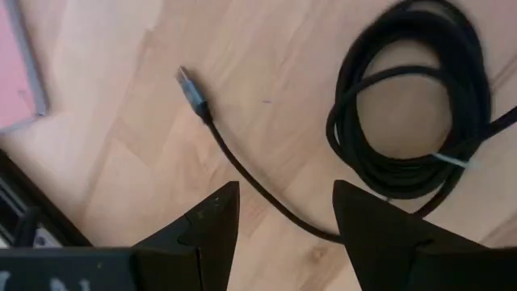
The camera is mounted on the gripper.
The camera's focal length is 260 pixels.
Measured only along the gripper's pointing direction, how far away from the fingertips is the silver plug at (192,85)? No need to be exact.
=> Approx. 0.08 meters.
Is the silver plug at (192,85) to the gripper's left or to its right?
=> Left.
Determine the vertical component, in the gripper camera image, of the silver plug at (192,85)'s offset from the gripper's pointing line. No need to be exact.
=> Up by 0.03 meters.
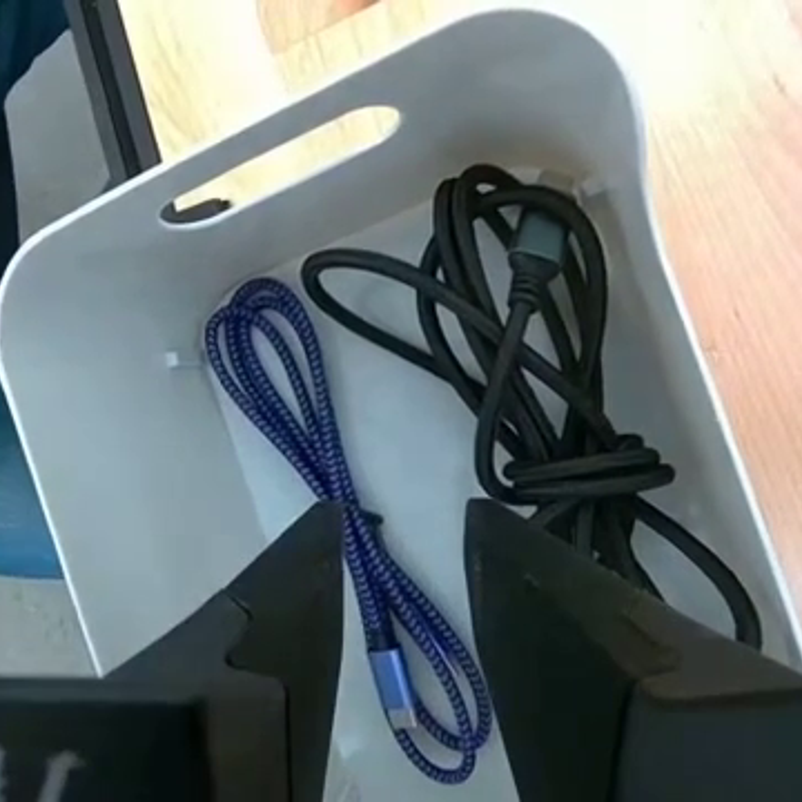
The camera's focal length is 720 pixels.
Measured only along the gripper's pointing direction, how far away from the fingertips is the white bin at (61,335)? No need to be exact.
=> Approx. 0.07 meters.
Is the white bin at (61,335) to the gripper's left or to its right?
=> Left.
